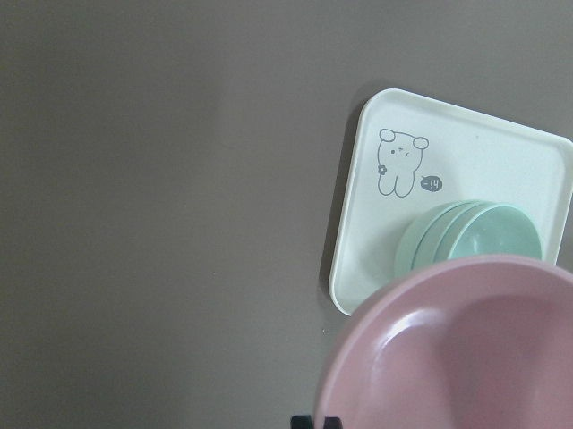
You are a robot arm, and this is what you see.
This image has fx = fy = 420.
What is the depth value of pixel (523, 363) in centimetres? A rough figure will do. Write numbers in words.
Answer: twenty-one centimetres
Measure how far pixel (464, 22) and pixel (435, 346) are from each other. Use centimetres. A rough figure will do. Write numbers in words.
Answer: thirty-five centimetres
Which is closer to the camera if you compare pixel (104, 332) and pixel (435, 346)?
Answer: pixel (435, 346)
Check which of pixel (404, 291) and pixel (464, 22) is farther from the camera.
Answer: pixel (464, 22)
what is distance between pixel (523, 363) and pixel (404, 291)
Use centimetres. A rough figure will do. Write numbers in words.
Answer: eight centimetres
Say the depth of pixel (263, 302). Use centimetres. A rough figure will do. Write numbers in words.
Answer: thirty-eight centimetres
